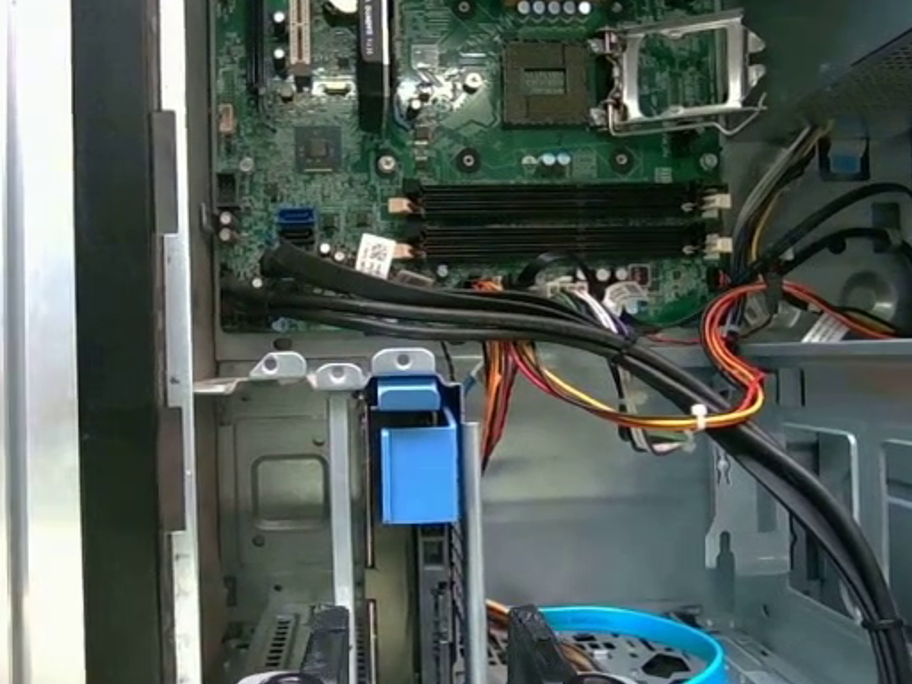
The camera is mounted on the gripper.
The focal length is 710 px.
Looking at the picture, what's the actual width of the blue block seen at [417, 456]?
21 mm.

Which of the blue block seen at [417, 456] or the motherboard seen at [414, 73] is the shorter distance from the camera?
The blue block.

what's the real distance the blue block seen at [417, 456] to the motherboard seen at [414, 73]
217 mm.

